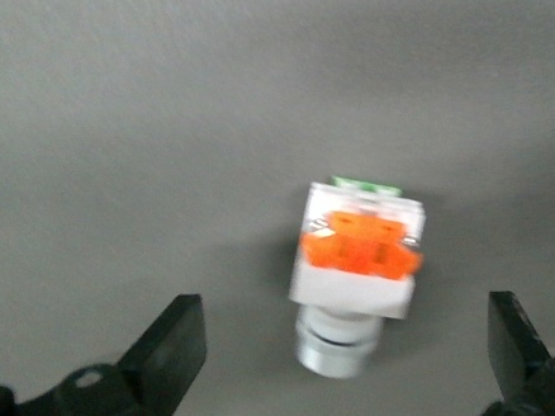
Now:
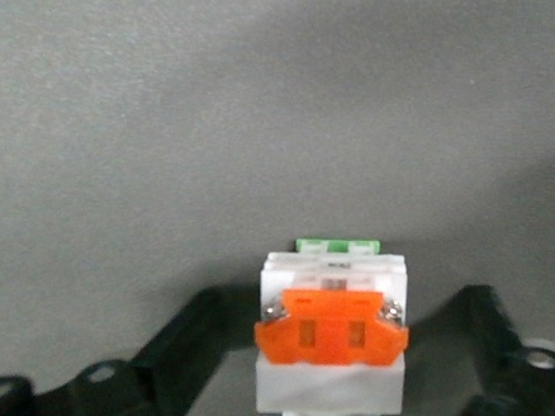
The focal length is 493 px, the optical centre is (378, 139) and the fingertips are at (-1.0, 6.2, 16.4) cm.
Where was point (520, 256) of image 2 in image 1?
[505, 218]
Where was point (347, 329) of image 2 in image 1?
[374, 247]
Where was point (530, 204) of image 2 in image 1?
[521, 179]
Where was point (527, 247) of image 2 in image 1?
[512, 212]
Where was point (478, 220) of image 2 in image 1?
[478, 184]
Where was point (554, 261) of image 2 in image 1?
[531, 226]
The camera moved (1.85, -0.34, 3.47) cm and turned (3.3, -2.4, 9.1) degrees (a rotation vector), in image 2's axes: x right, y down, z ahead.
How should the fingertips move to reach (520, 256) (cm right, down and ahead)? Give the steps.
In image 1: (505, 218)
Lens distortion: small
Without the rotation = (505, 218) rotated by (-3.3, 2.4, -9.1) degrees = (542, 225)
Disparity in y = 225 − 256 = -31 px
Pixels from centre = 225 − 139 = 86 px
Depth = (focal length × move down − pixels from centre × move ahead) / disparity = (493 × (-0.34) − 86 × 3.47) / (-31) = (-167.62 − 298.42) / (-31) = -466.04 / (-31) = 15.0 cm
Right of the camera = (x − centre x) × depth / focal length = (520 − 378) × 15.0 / 493 = 4.3 cm
Down from the camera = (y − centre y) × depth / focal length = (256 − 139) × 15.0 / 493 = 3.6 cm
Offset = (right, down, depth) − fingertips = (4.3, 3.6, 15.0) − (-1.0, 6.2, 16.4) = (5.3, -2.6, -1.4) cm
Between the fingers? no
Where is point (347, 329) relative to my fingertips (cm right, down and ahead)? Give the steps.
In image 1: (374, 247)
Lens distortion: small
Without the rotation = (374, 247) rotated by (-3.3, 2.4, -9.1) degrees = (414, 275)
Disparity in x = 414 − 347 = 67 px
Pixels from centre = 414 − 378 = 36 px
Depth = (focal length × move right − pixels from centre × move ahead) / disparity = (493 × 1.85 − 36 × 3.47) / 67 = (912.05 − 124.92) / 67 = 787.13 / 67 = 11.7 cm
Right of the camera = (x − centre x) × depth / focal length = (347 − 378) × 11.7 / 493 = -0.7 cm
Down from the camera = (y − centre y) × depth / focal length = (329 − 139) × 11.7 / 493 = 4.5 cm
Offset = (right, down, depth) − fingertips = (-0.7, 4.5, 11.7) − (-1.0, 6.2, 16.4) = (0.3, -1.7, -4.7) cm
Between the fingers? no
